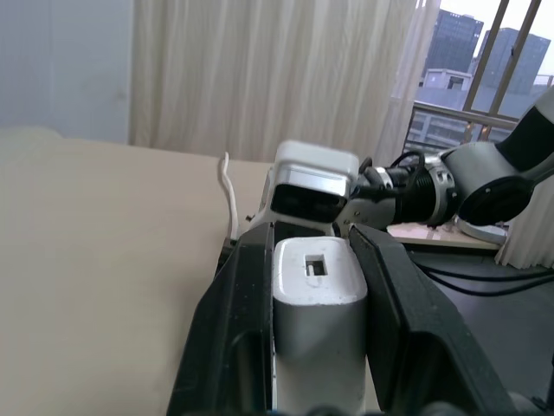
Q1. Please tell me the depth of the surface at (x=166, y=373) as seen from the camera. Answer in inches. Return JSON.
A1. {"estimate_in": 7.8}

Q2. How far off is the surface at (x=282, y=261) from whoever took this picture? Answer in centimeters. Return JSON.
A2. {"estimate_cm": 8.8}

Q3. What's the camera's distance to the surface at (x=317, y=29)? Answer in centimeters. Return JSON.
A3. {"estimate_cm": 141.2}

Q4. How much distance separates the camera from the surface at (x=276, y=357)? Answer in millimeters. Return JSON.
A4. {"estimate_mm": 79}

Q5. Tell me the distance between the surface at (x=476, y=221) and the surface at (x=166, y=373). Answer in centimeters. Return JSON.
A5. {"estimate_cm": 28.6}

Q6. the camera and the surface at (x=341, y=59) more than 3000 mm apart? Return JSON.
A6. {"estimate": false}

